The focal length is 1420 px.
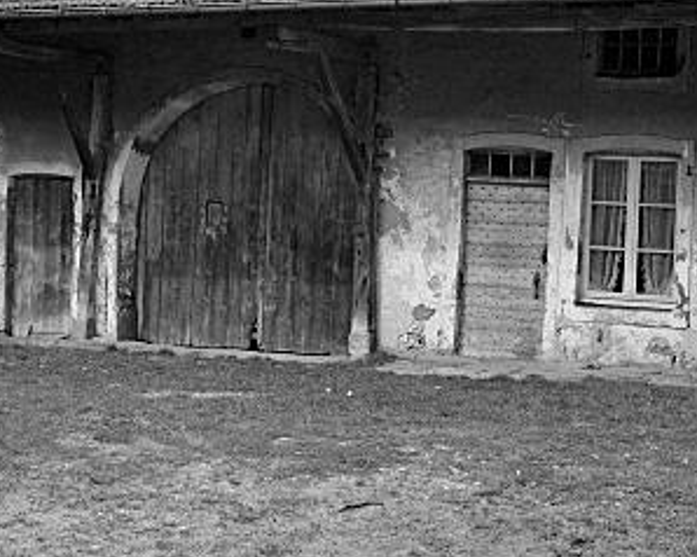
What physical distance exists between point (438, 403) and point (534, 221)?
119 inches

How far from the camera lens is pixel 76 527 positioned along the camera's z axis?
6.95 m

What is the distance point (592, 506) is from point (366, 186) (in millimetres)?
6508

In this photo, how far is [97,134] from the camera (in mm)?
14365

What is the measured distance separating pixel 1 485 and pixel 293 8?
583cm

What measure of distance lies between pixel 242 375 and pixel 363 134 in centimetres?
271

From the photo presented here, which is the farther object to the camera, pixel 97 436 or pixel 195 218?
pixel 195 218

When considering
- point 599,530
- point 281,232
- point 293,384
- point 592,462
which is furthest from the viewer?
point 281,232

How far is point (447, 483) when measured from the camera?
26.3 ft

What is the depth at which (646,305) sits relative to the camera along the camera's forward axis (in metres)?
12.9

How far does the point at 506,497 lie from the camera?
7675 millimetres

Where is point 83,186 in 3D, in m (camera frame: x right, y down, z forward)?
(-2.75, -0.95, 14.54)

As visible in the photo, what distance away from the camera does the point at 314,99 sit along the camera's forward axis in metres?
14.0

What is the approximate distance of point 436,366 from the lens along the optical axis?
42.2 feet

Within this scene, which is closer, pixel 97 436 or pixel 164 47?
pixel 97 436

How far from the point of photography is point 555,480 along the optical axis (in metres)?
8.07

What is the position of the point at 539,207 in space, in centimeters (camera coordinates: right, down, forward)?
(178, -67, 1331)

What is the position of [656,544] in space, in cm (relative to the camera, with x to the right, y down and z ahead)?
(142, 123, 675)

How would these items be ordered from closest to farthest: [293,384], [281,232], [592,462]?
[592,462], [293,384], [281,232]

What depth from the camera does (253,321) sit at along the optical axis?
14.3 m

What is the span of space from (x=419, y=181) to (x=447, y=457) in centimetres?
521

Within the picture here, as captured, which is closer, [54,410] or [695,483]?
[695,483]

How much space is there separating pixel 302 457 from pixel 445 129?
5497mm
